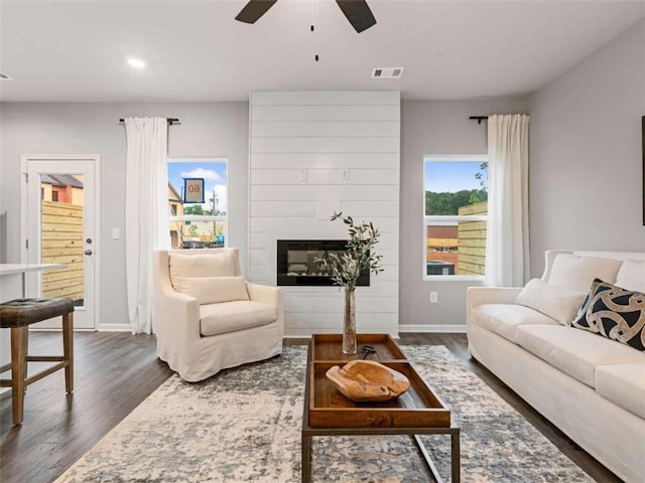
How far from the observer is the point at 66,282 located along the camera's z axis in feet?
13.8

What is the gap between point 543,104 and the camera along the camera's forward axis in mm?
3818

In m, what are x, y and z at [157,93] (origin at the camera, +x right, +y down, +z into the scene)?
(-1.79, -1.61, 3.95)

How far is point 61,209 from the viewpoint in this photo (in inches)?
167

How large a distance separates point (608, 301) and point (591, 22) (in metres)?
2.03

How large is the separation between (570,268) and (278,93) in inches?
126

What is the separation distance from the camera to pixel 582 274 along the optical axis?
8.72 ft

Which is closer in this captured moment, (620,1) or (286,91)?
(620,1)

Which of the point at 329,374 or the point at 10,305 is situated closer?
the point at 329,374

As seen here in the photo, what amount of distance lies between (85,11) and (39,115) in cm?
236

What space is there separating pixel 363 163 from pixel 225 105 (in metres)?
1.76

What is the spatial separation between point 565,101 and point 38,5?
4.36 meters

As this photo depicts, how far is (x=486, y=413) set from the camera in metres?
2.18

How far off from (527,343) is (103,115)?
4799 millimetres

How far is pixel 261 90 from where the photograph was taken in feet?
12.8

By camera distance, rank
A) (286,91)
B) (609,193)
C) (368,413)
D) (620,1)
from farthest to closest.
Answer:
(286,91) > (609,193) > (620,1) > (368,413)

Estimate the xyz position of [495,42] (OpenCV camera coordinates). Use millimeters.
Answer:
(1392, -1603, 2938)

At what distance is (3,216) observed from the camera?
4.20m

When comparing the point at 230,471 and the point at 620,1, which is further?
the point at 620,1

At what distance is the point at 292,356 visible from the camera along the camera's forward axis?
324cm

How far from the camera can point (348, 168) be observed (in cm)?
396

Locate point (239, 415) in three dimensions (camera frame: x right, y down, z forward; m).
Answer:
(-0.49, 1.03, 2.15)

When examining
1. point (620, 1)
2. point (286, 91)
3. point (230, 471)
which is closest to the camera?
point (230, 471)
